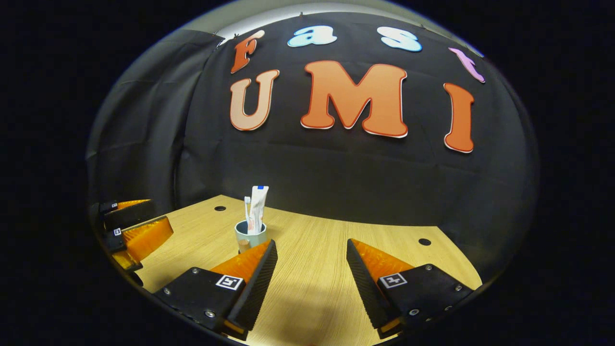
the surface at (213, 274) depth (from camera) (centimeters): 7
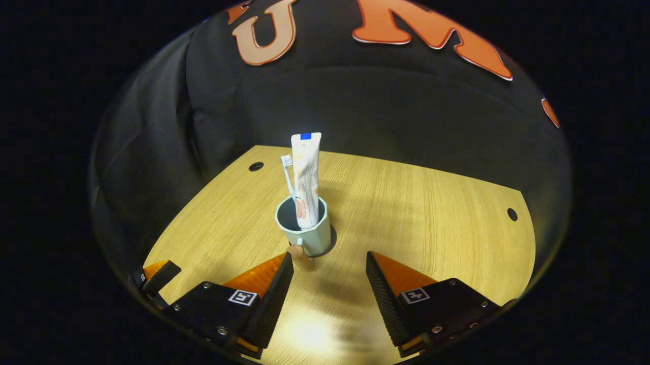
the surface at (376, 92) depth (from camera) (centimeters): 30
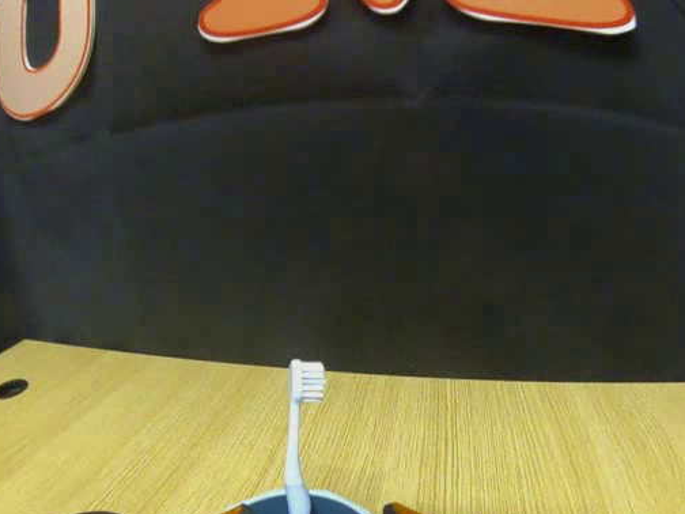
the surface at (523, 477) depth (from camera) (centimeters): 26
